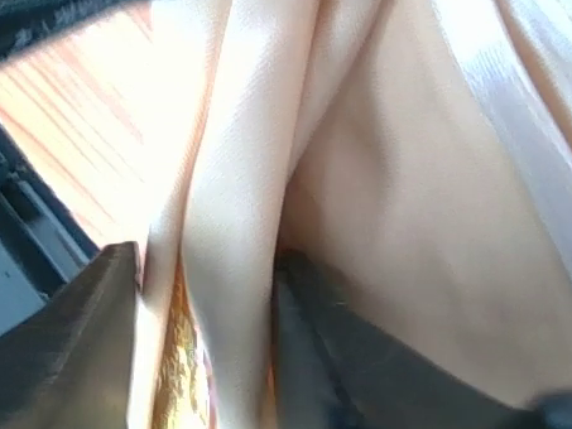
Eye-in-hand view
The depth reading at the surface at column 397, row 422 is 7.3 cm.
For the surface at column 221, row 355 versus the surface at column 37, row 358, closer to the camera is the surface at column 37, row 358.
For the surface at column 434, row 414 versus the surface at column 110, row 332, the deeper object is the surface at column 110, row 332.
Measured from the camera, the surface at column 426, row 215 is 13.1 cm away.
